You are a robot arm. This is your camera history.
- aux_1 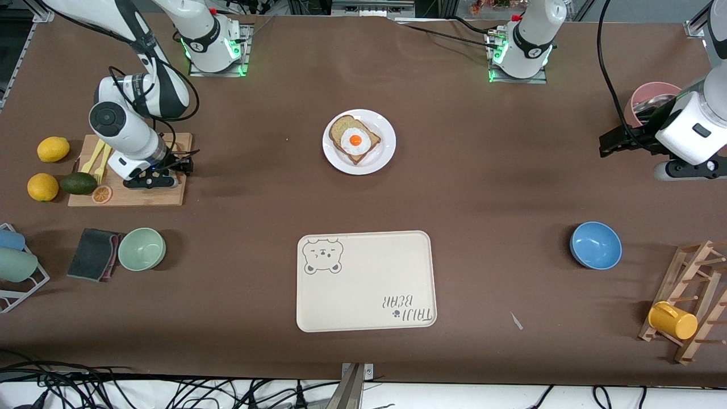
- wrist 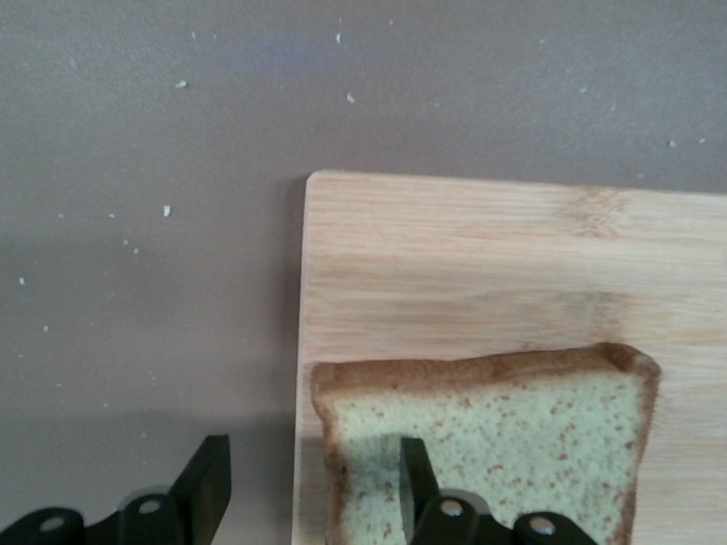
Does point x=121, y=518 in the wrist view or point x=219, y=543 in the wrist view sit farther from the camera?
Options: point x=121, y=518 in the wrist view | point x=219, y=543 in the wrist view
point x=219, y=543 in the wrist view
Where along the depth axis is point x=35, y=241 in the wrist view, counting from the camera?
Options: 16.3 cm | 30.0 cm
16.3 cm
